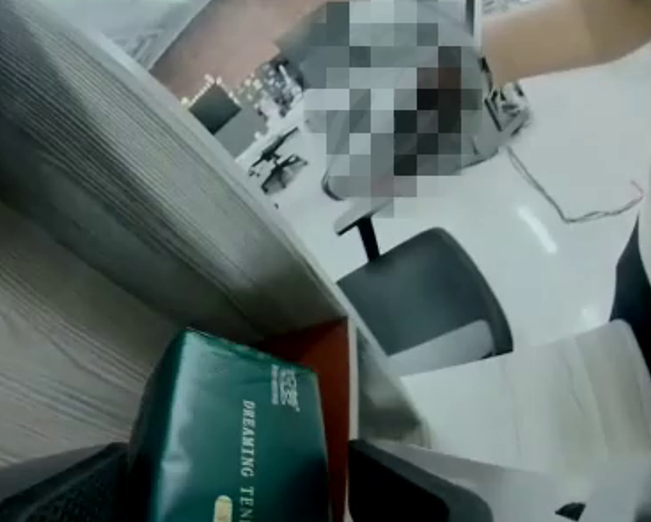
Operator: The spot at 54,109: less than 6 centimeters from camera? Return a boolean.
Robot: false
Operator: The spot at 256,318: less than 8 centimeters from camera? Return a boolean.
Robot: false
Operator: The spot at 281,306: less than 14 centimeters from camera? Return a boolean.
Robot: false
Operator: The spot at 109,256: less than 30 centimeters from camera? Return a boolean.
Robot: true
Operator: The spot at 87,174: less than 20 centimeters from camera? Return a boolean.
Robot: true
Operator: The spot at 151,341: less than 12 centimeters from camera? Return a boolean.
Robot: false
